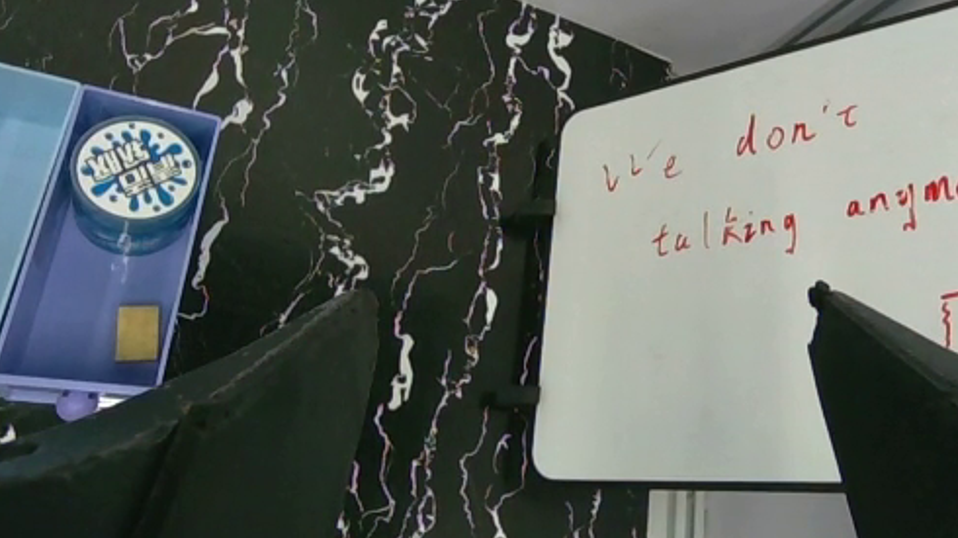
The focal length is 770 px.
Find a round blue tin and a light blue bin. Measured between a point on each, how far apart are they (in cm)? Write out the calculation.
Round blue tin: pixel (133, 165), depth ≈ 42.6 cm
Light blue bin: pixel (16, 110), depth ≈ 45.4 cm
Offset across the image ≈ 9.5 cm
Depth offset = 45.4 − 42.6 = 2.8 cm
Distance = √(offset across the image² + depth offset²) = √(9.5² + 2.8²) = 9.9 cm
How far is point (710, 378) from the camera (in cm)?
48.0
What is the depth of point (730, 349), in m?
0.482
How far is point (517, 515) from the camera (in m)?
0.538
